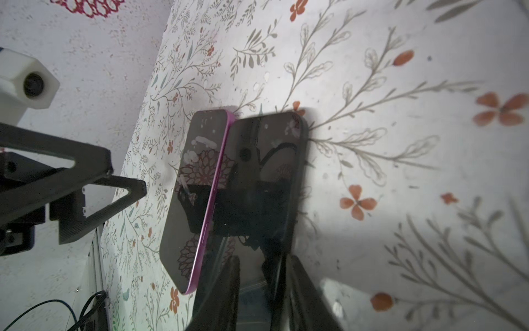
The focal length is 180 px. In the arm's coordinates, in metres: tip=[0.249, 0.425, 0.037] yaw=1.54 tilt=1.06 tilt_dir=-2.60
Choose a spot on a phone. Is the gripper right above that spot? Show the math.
Phone: pixel (184, 237)
Going straight down, the gripper lands at: (268, 264)
Offset right in the picture ≈ -0.094 m
Offset up in the picture ≈ 0.013 m
Picture right, in the arm's axes = (cos(yaw), sin(yaw)) = (cos(1.54), sin(1.54)) = (0.031, 1.000)
Picture up, in the arm's axes = (-sin(yaw), cos(yaw)) = (-1.000, 0.031)
Move = offset right * picture right + offset up * picture up = -0.094 * (0.031, 1.000) + 0.013 * (-1.000, 0.031) = (-0.016, -0.094) m
Goal = tip + move = (0.249, 0.425) + (-0.016, -0.094) = (0.233, 0.331) m
Length of the move = sqrt((-0.016)^2 + (-0.094)^2) = 0.095 m
Lined up (within 0.02 m)? 0.095 >= 0.02, so no
